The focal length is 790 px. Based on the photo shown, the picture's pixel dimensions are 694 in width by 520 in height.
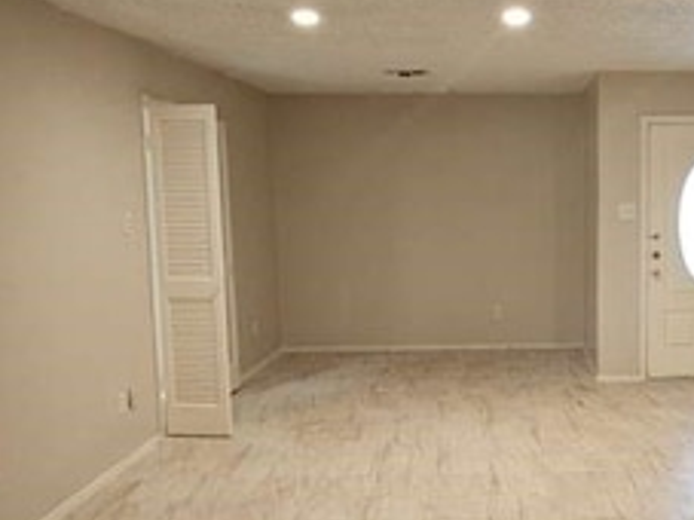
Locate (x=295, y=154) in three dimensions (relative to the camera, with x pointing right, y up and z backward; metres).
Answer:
(-0.38, 0.96, -7.50)

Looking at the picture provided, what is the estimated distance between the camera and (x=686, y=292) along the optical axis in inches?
222

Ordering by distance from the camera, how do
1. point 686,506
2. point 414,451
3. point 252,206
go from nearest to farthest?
1. point 686,506
2. point 414,451
3. point 252,206

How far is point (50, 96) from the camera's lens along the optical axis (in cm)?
403

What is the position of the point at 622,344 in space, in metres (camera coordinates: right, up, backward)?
(2.14, -0.65, -5.77)

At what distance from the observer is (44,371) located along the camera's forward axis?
3960mm

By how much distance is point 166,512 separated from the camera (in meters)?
4.01

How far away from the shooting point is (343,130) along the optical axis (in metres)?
7.36

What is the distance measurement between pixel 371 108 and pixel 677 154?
286cm

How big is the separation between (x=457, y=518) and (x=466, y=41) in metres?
2.65

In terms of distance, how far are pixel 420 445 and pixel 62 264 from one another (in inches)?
82.9

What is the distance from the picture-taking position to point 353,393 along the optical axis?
6.04 m

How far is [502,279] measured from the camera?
7.22 metres

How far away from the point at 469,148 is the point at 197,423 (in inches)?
136

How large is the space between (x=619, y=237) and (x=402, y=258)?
7.44 feet

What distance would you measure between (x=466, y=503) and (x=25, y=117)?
2.61m

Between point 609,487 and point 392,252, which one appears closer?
point 609,487

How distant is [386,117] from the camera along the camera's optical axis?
7.28 m

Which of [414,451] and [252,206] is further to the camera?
[252,206]

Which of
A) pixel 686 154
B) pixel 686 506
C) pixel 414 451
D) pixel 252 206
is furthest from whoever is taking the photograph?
pixel 252 206

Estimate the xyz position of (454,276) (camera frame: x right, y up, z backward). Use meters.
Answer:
(1.05, -0.16, -7.30)

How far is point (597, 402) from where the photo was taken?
17.4ft

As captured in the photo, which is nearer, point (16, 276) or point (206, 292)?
point (16, 276)
